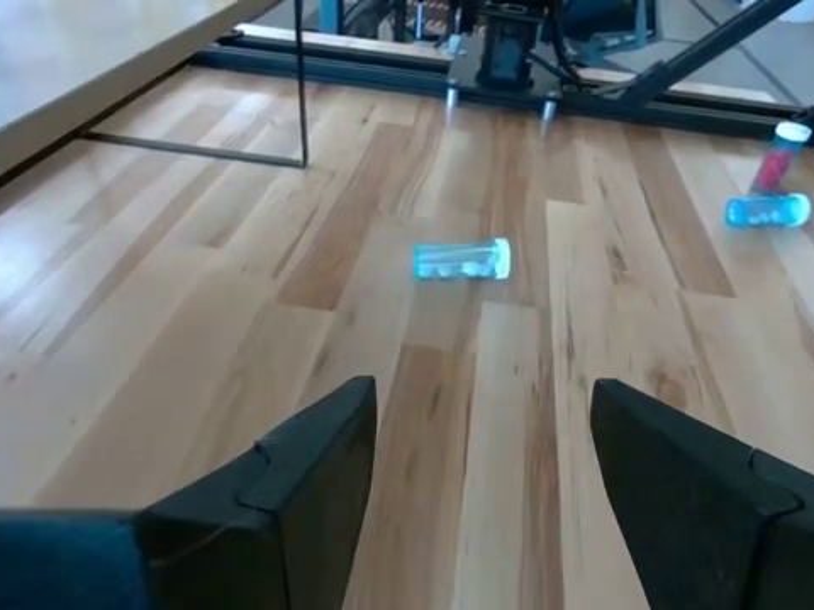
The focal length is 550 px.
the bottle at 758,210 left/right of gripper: right
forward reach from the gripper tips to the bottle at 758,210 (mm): 356
